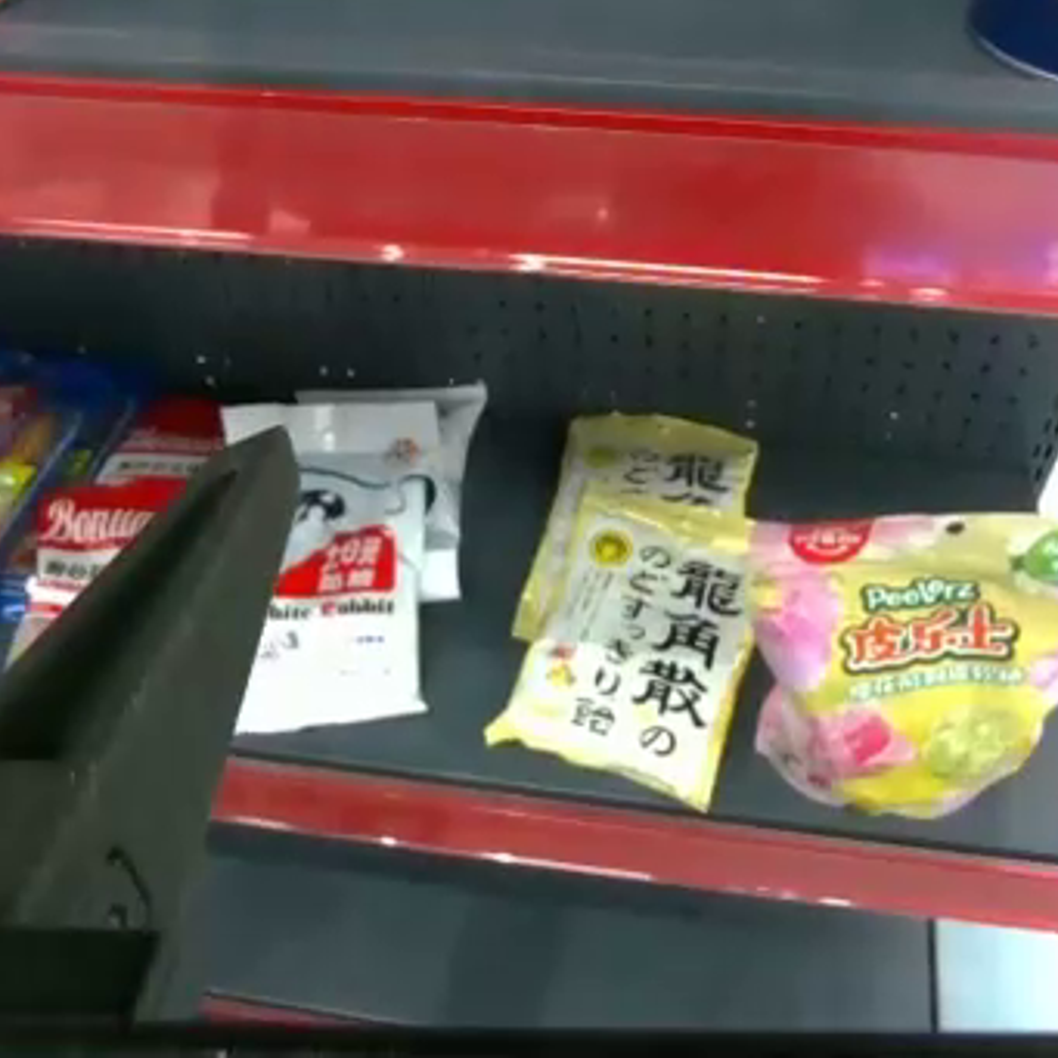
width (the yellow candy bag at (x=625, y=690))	12.0 cm
